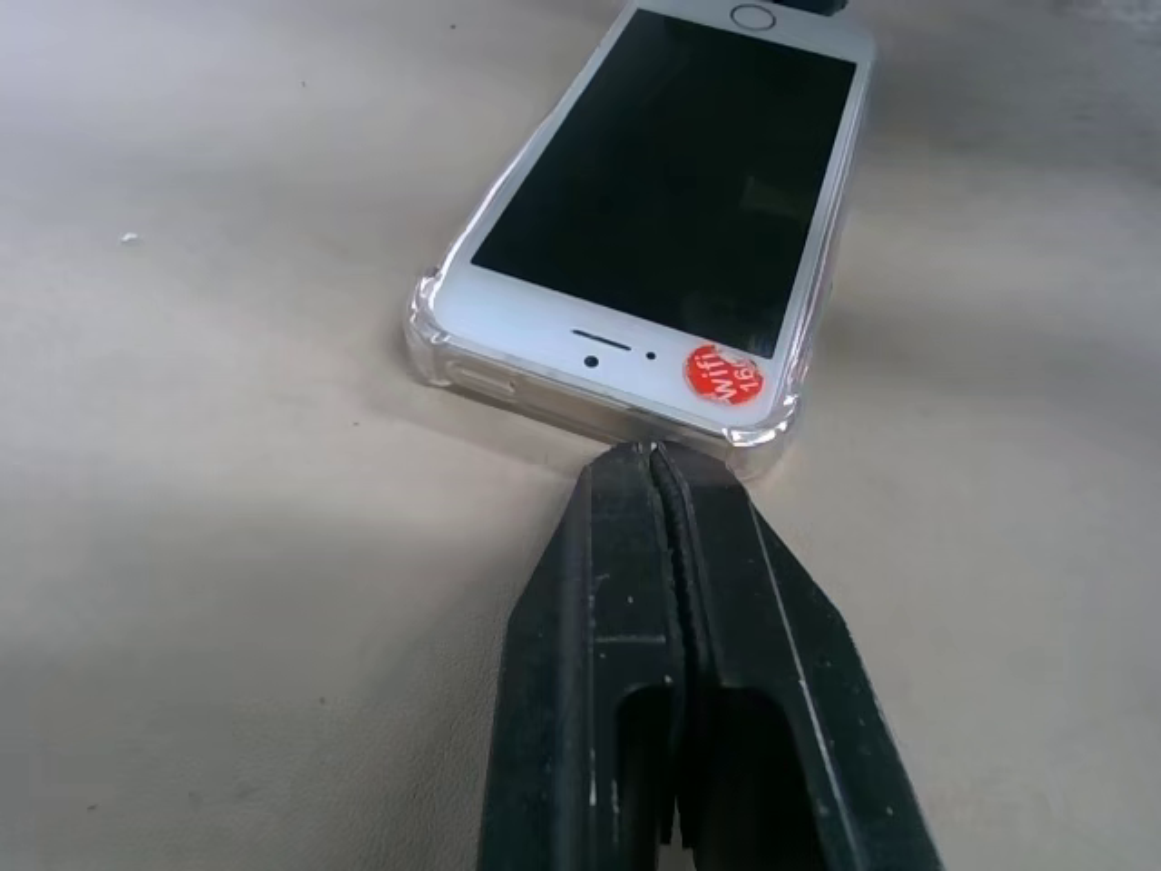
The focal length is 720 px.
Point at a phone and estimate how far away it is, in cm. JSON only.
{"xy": [630, 289], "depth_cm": 11.5}
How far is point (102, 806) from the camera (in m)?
0.077
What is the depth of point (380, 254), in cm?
12.5
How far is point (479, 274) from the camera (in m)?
0.113
